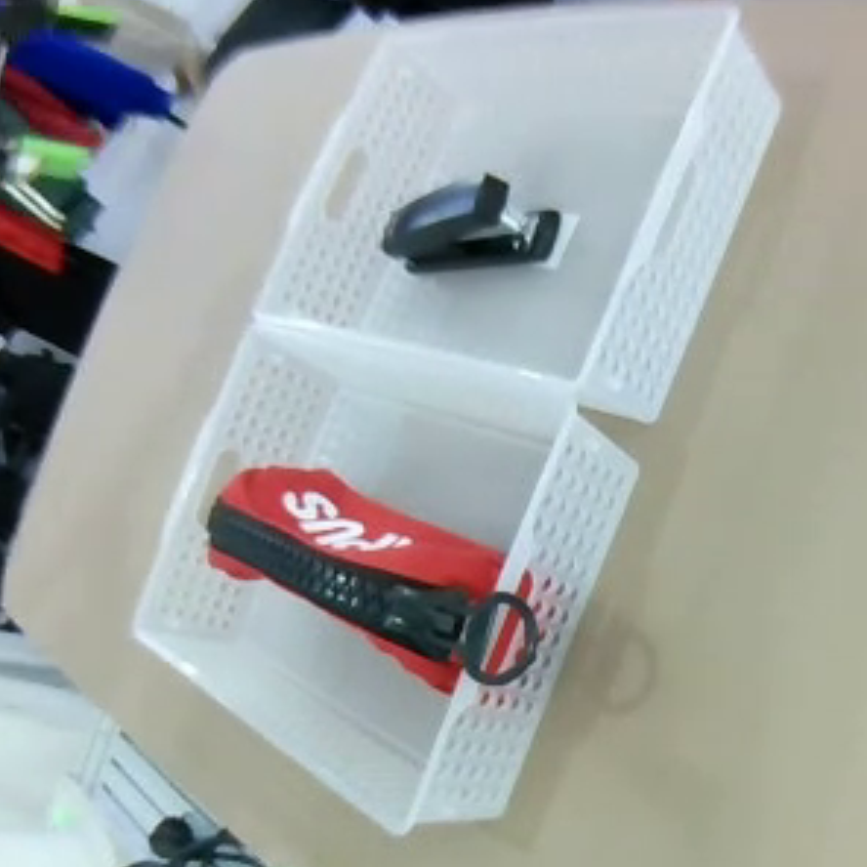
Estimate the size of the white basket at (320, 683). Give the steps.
True size ≈ 21.9 cm
Edge pixels: (297, 761), (457, 361)
Apparent size = √((457 − 297)² + (761 − 361)²) = 431 px
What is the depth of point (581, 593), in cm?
51.6
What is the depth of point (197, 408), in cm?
79.3
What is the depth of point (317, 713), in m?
0.592
